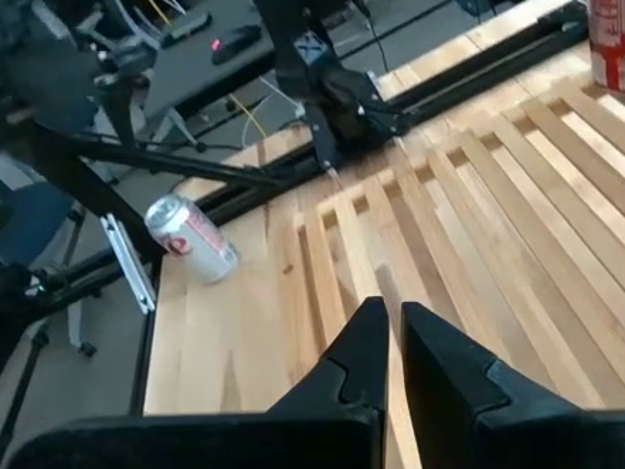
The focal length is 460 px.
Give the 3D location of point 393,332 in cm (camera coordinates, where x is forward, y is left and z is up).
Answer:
(26.0, -4.7, -5.6)

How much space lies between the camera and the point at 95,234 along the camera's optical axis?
2.887 meters

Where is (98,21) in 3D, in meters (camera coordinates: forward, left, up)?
(3.092, 1.365, 1.369)

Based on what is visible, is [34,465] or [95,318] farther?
[95,318]

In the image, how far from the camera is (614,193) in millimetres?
252

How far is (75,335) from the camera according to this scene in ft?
7.398

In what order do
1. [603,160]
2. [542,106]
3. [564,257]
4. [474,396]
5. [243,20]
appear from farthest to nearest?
[243,20], [542,106], [603,160], [564,257], [474,396]

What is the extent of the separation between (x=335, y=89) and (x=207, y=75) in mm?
535

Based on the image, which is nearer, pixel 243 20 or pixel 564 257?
pixel 564 257

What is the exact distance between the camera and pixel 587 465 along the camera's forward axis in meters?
0.034

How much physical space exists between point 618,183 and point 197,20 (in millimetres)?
1346

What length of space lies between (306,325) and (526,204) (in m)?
0.161

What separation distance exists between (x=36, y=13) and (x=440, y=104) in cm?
48.7

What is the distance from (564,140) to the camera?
0.296 meters

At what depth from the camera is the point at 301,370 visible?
279 millimetres

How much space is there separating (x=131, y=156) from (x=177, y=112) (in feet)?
1.482

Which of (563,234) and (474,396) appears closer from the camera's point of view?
(474,396)

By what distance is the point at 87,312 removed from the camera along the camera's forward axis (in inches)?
95.22

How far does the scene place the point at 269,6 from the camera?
1.822 ft

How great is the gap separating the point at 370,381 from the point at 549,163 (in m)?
0.280

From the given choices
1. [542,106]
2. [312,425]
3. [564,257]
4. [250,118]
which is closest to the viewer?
[312,425]

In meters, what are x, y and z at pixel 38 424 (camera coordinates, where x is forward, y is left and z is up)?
(2.026, 1.140, -0.798)

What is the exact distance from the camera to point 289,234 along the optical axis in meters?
0.372
